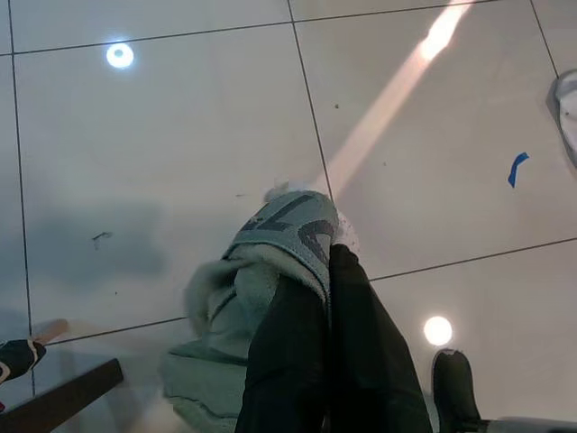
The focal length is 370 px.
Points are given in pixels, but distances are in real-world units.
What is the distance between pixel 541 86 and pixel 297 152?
589mm

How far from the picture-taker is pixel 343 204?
0.726 m

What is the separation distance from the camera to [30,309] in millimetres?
630

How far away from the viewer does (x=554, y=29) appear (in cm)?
86.5

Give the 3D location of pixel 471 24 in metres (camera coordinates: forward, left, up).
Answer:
(0.848, -0.411, 0.449)

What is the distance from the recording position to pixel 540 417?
0.687m

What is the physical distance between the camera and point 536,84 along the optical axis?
83.5cm

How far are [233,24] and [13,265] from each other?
2.047 ft

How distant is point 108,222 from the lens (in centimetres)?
67.4

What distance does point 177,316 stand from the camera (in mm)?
656

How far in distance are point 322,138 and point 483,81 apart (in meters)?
0.406

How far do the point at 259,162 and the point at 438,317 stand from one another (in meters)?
0.455

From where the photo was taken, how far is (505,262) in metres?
0.735

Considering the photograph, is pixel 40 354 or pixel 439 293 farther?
pixel 439 293

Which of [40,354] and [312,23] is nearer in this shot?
[40,354]

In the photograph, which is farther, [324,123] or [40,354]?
[324,123]

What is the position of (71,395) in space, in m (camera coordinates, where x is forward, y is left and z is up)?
(0.463, 0.283, -0.225)

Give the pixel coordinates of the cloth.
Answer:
[270,271]
